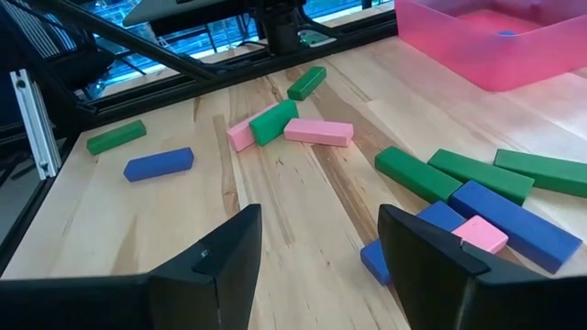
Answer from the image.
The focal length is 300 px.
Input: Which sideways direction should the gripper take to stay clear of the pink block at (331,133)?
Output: left
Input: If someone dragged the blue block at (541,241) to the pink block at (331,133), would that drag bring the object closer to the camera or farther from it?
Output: farther
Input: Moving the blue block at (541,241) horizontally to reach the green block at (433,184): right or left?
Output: left
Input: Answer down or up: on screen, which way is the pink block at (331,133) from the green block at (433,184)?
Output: up
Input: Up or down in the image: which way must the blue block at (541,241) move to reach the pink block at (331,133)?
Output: up
